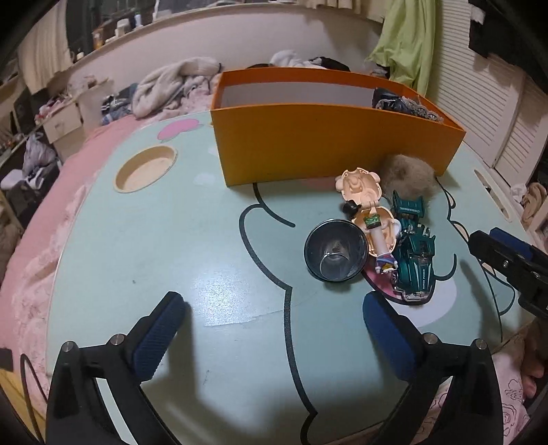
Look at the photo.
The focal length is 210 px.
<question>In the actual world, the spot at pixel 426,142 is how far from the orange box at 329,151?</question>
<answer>Around 0.099 m</answer>
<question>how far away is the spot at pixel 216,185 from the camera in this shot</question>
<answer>Around 0.168 m</answer>
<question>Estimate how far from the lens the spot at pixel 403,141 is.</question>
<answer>Around 0.140 m</answer>
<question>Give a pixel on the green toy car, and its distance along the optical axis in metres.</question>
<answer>416,257, 0.103 m</answer>
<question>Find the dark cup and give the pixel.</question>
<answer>336,250</answer>
